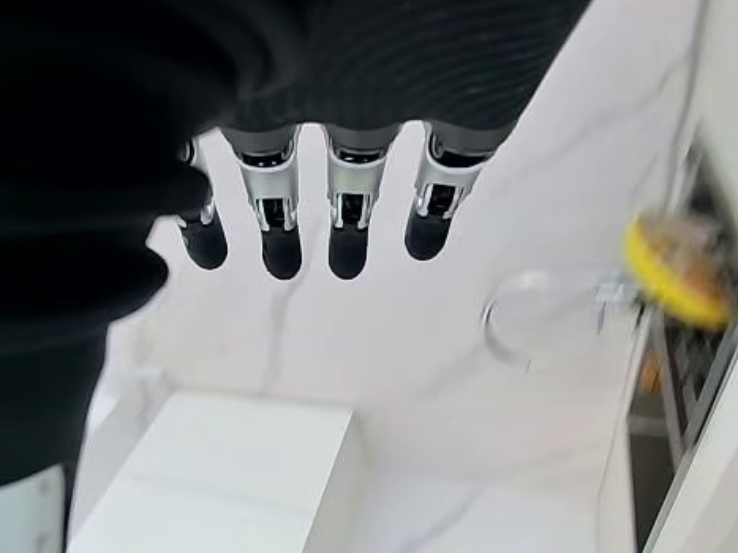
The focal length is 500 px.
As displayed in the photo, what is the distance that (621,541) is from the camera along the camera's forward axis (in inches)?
41.88

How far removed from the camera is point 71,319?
0.188 feet

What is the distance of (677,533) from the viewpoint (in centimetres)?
76.5

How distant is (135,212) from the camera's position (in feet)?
0.199

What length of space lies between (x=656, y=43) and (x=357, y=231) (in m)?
0.877

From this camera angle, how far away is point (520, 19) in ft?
0.250

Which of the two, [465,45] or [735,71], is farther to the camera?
[735,71]

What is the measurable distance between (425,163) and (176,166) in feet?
0.314

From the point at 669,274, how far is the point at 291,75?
698mm

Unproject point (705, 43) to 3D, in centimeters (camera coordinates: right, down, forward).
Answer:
(49.5, -34.1, 84.8)

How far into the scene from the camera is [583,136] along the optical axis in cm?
97.2

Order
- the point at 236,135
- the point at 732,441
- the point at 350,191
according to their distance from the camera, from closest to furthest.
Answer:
the point at 236,135
the point at 350,191
the point at 732,441

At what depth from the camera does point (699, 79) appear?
34.57 inches

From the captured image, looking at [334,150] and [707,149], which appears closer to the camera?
[334,150]

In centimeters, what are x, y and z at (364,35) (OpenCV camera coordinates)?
(-0.1, -3.3, 7.4)

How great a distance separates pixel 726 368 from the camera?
1.889 feet

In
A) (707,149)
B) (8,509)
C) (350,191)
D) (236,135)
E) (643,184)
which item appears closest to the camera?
(8,509)

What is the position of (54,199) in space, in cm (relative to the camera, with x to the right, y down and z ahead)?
(-3.3, -0.8, 5.1)

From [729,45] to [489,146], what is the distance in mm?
790

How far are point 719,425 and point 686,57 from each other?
0.580m

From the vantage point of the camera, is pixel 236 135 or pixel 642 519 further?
pixel 642 519

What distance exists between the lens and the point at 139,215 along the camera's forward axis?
0.204 ft
